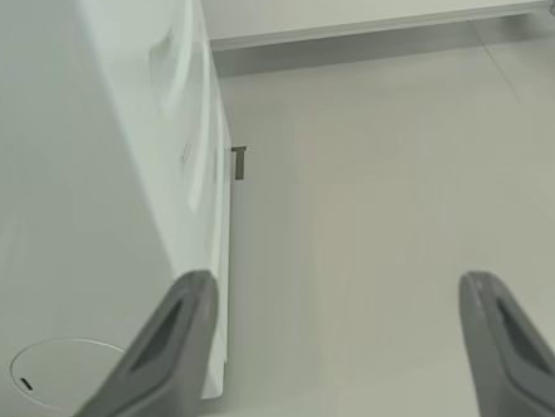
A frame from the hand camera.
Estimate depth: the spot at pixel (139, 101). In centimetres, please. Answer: 42.4
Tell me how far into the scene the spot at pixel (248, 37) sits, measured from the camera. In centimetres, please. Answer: 107.6
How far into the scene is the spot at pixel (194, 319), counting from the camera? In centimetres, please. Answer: 9.6
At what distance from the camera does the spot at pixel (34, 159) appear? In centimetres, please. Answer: 38.9
